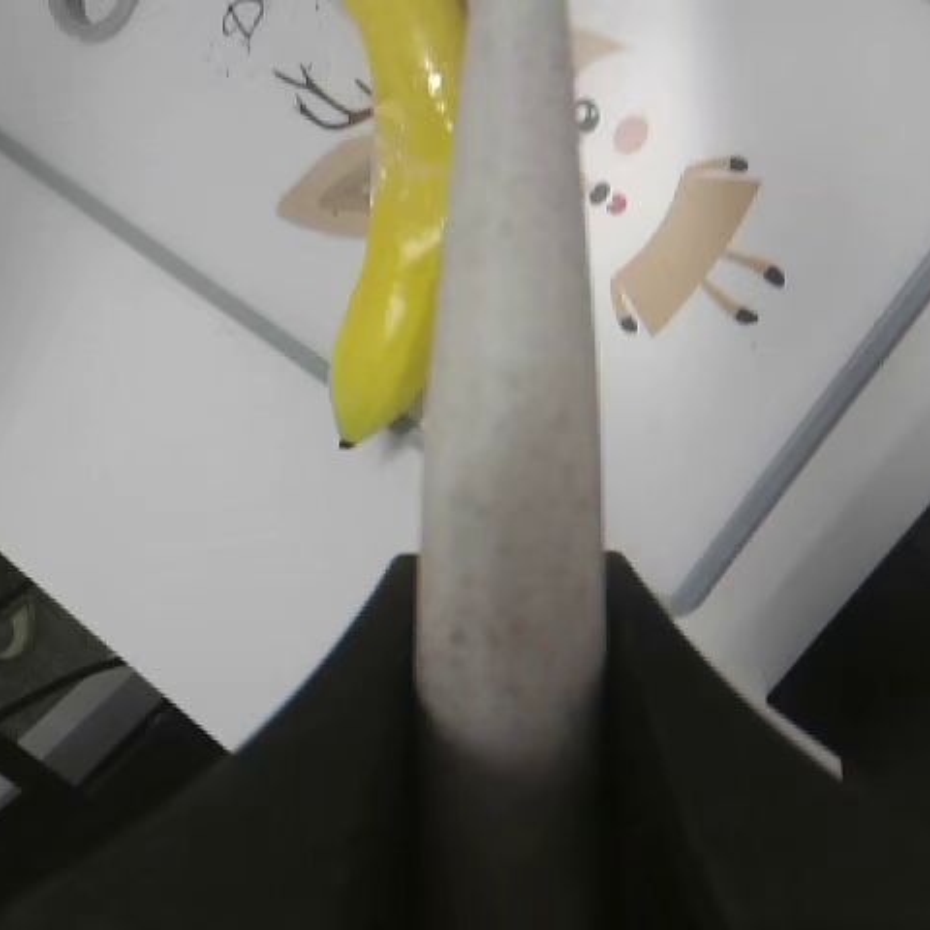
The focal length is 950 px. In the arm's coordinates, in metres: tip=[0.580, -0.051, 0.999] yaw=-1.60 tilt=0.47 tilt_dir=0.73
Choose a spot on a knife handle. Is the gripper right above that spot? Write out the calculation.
Knife handle: at (500, 347)
Spot straight below the gripper: (703, 449)
Gap right in the image ≈ 0.007 m, after correcting for the viewing angle (in raw pixels, the point is left of the landing spot)
Gap up in the image ≈ 0.036 m
Image right, in the arm's axes = (cos(yaw), sin(yaw)) = (cos(-1.60), sin(-1.60)) = (-0.029, -1.000)
Image up, in the arm's axes = (-sin(yaw), cos(yaw)) = (1.000, -0.029)
Move = gap right × image right + gap up × image up = 0.007 × (-0.029, -1.000) + 0.036 × (1.000, -0.029) = (0.036, -0.008) m
Goal = tip + move = (0.580, -0.051) + (0.036, -0.008) = (0.616, -0.059) m
Length of the move = √(0.036² + (-0.008)²) = 0.037 m
Lined up (within 0.02 m)? 0.037 ≥ 0.02, so no
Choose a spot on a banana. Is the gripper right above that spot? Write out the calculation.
Banana: at (394, 289)
Spot straight below the gripper: (703, 449)
Gap right in the image ≈ -0.097 m
Gap up in the image ≈ 0.054 m
Image right, in the arm's axes = (cos(yaw), sin(yaw)) = (cos(-1.60), sin(-1.60)) = (-0.029, -1.000)
Image up, in the arm's axes = (-sin(yaw), cos(yaw)) = (1.000, -0.029)
Move = gap right × image right + gap up × image up = -0.097 × (-0.029, -1.000) + 0.054 × (1.000, -0.029) = (0.057, 0.095) m
Goal = tip + move = (0.580, -0.051) + (0.057, 0.095) = (0.637, 0.044) m
Length of the move = √(0.057² + 0.095²) = 0.111 m
Lined up (within 0.02 m)? 0.111 ≥ 0.02, so no
